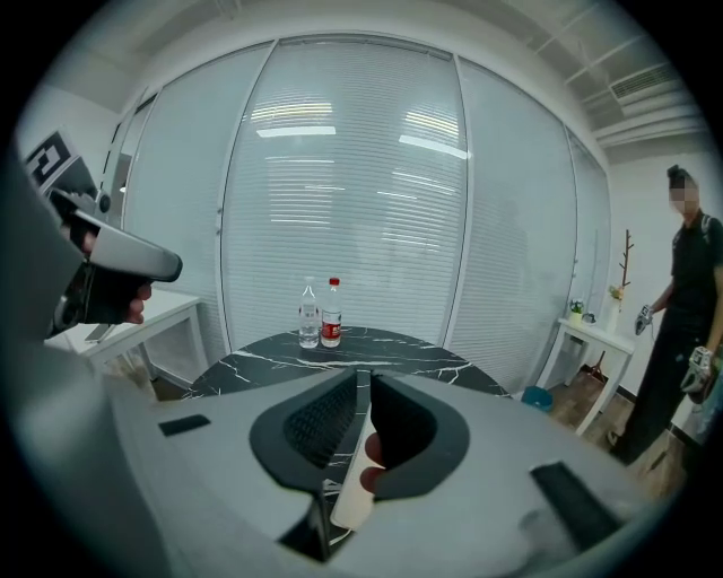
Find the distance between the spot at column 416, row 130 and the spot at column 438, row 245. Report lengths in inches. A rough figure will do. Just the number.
21
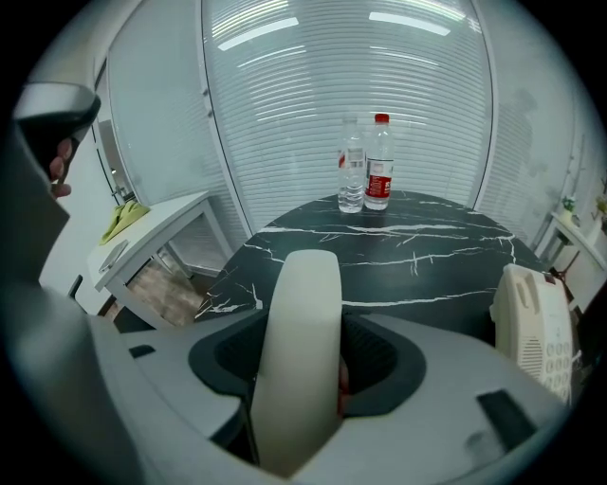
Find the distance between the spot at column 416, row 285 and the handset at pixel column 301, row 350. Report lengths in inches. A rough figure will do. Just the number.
7
